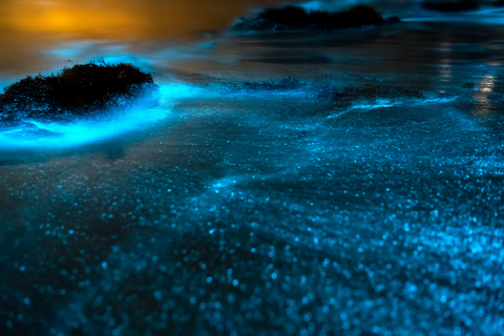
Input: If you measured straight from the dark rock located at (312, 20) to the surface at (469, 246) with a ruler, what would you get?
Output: 322 centimeters
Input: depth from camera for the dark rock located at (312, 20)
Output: 466 centimeters
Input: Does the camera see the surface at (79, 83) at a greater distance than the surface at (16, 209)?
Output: Yes
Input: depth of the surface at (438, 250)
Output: 186 centimeters
